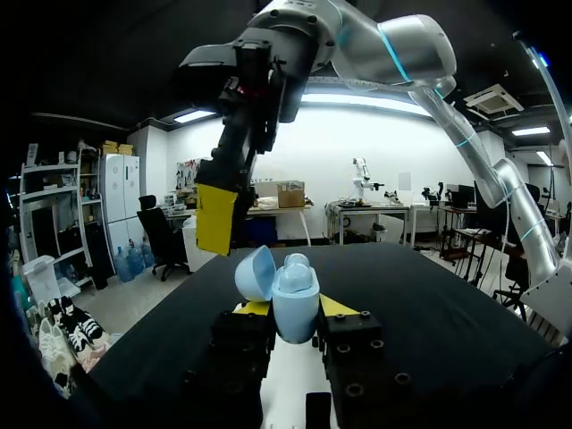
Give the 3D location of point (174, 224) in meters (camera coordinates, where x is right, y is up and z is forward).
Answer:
(-2.371, 0.007, 3.040)

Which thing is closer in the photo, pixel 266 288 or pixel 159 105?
pixel 266 288

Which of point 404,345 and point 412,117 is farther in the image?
point 412,117

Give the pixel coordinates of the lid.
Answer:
[255, 273]

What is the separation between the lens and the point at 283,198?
2471 mm

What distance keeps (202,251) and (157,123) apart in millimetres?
2911

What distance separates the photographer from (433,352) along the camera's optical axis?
0.161 m

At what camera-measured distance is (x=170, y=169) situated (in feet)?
10.085

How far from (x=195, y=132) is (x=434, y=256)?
4.745m

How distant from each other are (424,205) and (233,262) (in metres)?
2.838

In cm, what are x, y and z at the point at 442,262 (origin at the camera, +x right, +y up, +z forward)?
(201.7, -52.2, 205.0)

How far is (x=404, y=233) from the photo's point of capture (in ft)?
7.676

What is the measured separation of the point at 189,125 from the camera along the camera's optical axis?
2952 mm

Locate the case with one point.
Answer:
[295, 303]

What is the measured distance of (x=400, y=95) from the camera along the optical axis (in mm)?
2295

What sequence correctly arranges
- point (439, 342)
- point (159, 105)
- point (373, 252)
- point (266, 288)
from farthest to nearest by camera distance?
point (159, 105) → point (373, 252) → point (439, 342) → point (266, 288)

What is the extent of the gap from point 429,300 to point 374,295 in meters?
0.119

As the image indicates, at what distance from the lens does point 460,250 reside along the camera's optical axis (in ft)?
6.881

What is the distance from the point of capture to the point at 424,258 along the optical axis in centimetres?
48.3
